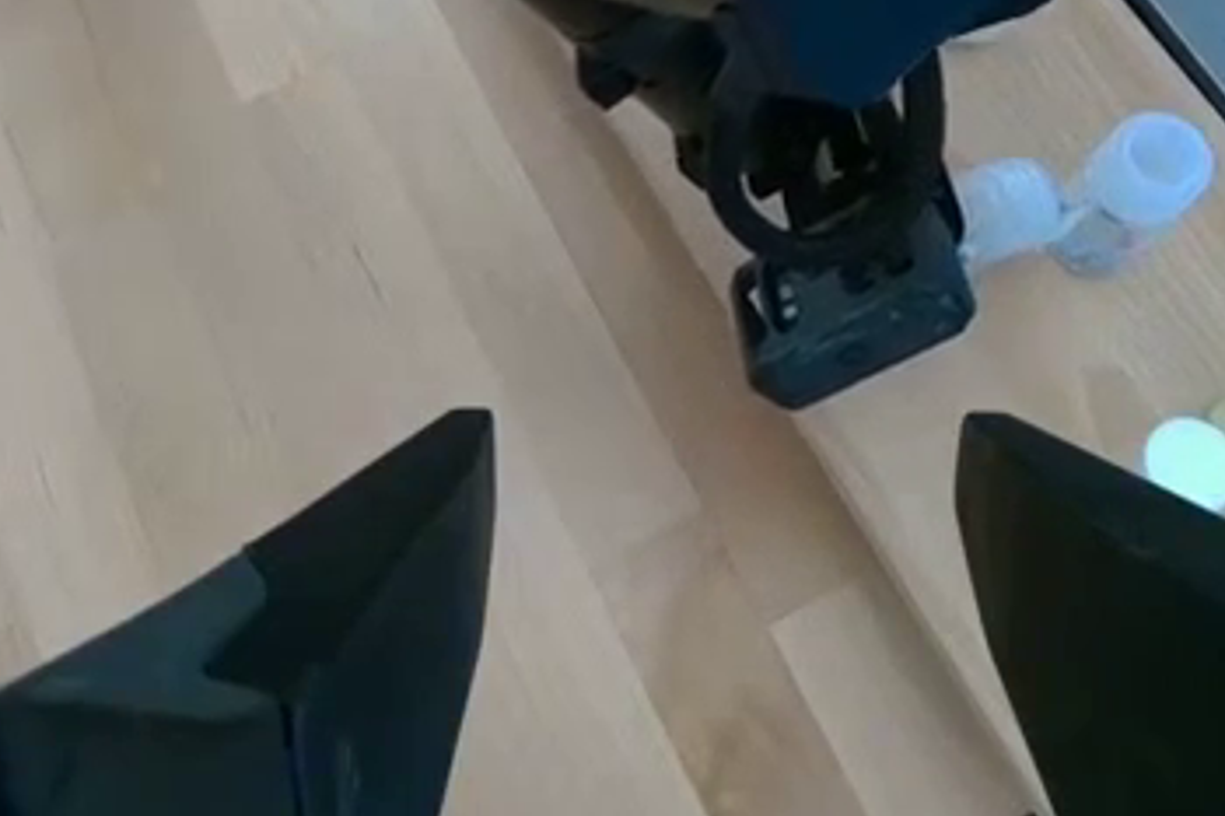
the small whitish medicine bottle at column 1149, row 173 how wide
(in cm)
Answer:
Close to 3.1 cm.
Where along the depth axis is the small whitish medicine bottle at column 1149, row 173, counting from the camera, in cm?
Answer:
Depth: 34.3 cm.
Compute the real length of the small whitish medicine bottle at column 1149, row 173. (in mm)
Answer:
I'd say 65 mm.
